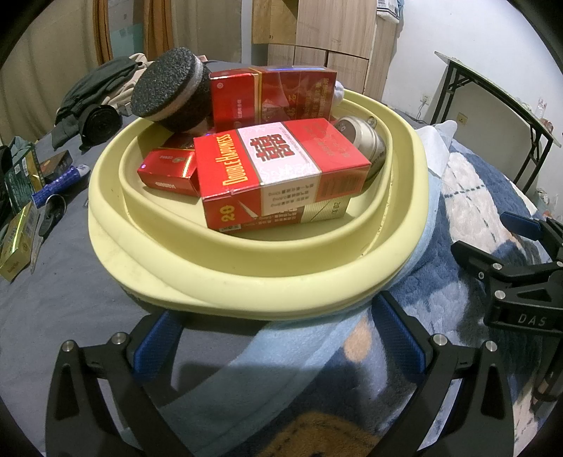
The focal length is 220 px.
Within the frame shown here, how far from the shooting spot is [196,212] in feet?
0.395

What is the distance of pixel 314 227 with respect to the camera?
0.116 metres

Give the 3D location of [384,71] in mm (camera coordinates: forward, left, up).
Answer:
(1224, -848, 1317)

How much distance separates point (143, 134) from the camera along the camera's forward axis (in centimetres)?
13.1

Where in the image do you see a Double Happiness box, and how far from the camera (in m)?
[278, 172], 0.090 m

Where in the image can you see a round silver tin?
[366, 141]

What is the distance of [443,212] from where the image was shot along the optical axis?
0.131 metres

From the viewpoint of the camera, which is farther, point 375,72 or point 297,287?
point 375,72

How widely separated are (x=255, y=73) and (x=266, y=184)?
71 mm

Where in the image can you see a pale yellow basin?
(246, 278)

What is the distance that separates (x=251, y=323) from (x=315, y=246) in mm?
47

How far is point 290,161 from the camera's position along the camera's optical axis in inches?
3.69

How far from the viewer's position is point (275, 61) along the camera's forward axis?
55.05 inches

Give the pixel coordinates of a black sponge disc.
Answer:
[169, 84]

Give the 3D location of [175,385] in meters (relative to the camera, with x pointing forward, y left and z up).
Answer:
(0.074, 0.049, -0.071)

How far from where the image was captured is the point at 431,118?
1292mm

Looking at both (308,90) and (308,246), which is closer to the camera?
(308,246)

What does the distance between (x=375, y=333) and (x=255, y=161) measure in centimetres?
10.1

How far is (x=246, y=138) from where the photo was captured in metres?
0.104

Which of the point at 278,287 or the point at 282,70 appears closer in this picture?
the point at 278,287

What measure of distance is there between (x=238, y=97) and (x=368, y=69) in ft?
5.303
